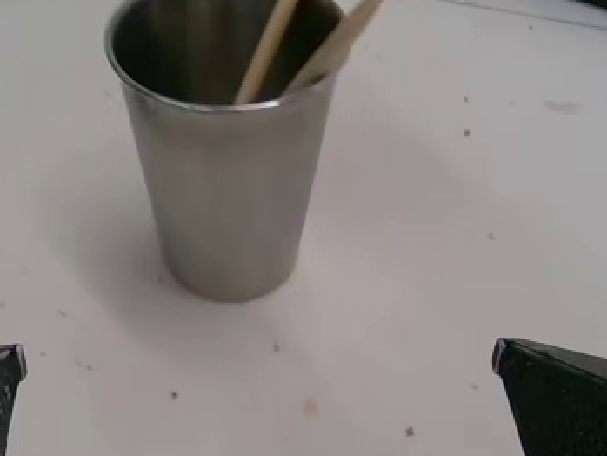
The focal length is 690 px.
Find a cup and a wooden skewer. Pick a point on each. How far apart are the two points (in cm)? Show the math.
Cup: at (228, 169), depth ~ 19.2 cm
Wooden skewer: at (289, 0), depth ~ 19.5 cm
Difference across the image ~ 5.2 cm
Depth difference = 19.5 - 19.2 = 0.3 cm
Total distance = sqrt(difference across the image**2 + depth difference**2) = sqrt(5.2**2 + 0.3**2) = 5.2 cm
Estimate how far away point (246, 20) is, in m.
0.210
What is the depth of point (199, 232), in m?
0.217
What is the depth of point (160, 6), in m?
0.205
